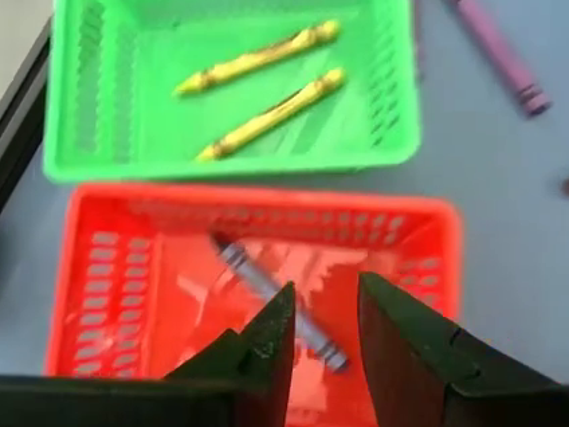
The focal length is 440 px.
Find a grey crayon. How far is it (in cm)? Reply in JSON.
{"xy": [251, 273], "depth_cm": 20.8}
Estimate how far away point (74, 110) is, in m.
0.20
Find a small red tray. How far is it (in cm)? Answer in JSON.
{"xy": [110, 296], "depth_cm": 20.0}
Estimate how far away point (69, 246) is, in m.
0.18
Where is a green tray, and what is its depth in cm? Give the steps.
Position in the image: (71, 94)
Edges: (50, 77), (415, 77)
Apparent span = 415 - 50 = 365 px
True span ≈ 15.3 cm
Distance from the camera = focal length × true span / apparent span = 440 × 15.3 / 365 = 18.4 cm
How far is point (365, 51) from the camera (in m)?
0.22
